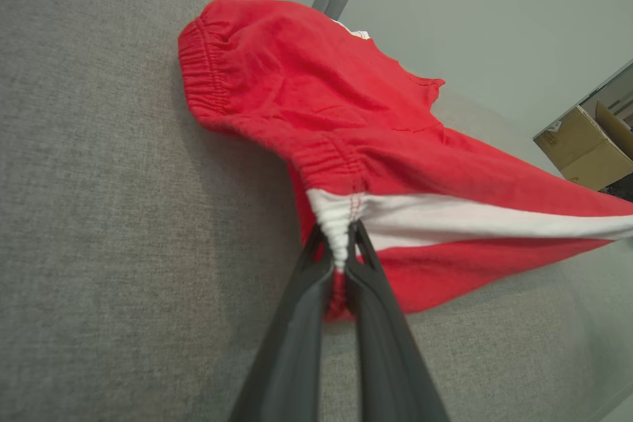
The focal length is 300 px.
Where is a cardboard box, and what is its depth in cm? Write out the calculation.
Pixel: (589, 146)
Opposite edges: (566, 115), (619, 179)
Size in the image = sqrt((619 - 566)^2 + (179 - 115)^2) = 83 px
True size: about 27.1 cm
Depth = focal length * true size / size in the image = 300 * 27.1 / 83 = 98.0 cm
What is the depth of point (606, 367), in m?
0.252
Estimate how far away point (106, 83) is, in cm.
13.6
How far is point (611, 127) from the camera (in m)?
0.948
